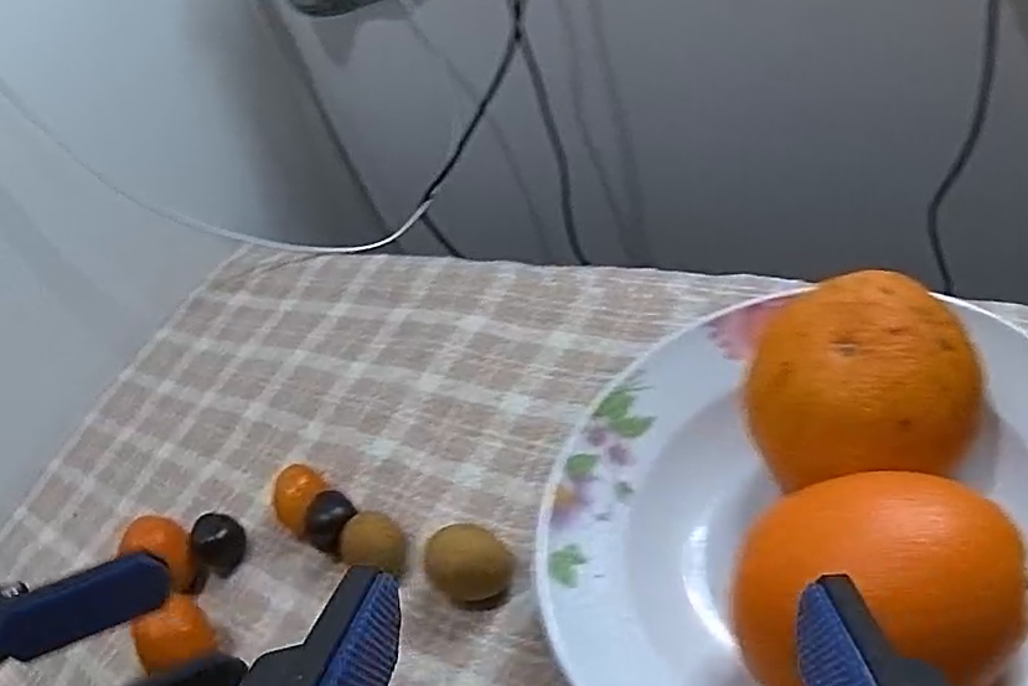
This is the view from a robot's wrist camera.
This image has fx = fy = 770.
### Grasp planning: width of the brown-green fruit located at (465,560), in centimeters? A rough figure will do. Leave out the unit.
3

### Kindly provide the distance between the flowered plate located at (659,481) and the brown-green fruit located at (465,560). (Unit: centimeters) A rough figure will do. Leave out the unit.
7

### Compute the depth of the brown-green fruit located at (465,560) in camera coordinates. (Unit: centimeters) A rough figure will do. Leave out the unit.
24

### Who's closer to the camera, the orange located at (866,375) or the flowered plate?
orange

